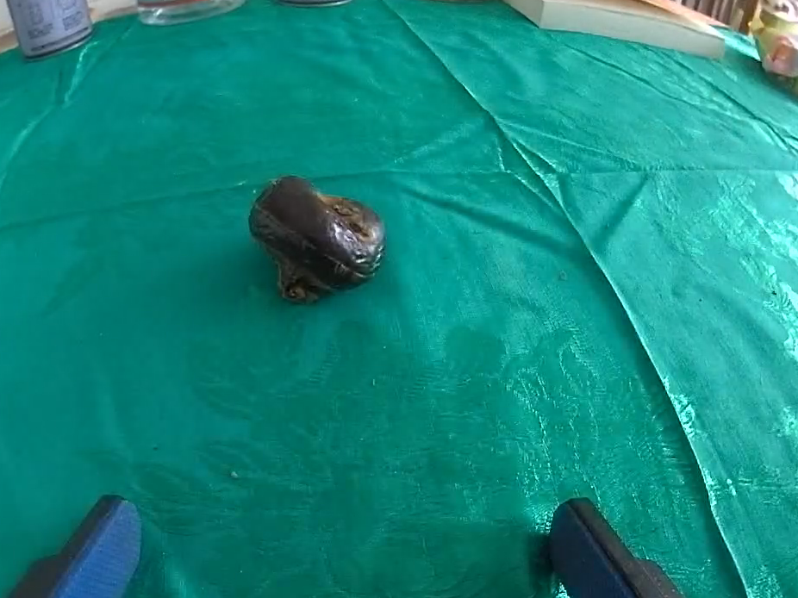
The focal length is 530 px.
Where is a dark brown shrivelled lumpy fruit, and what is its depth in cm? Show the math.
Position in the image: (318, 249)
Endpoints: (291, 176), (346, 289)
Size in pixels = sqrt((346 - 291)^2 + (289 - 176)^2) = 126 px
True size: about 3.5 cm
Depth = focal length * true size / size in pixels = 530 * 3.5 / 126 = 14.7 cm
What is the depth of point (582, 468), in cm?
12.1
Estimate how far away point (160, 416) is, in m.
0.132
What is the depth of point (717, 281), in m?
0.161
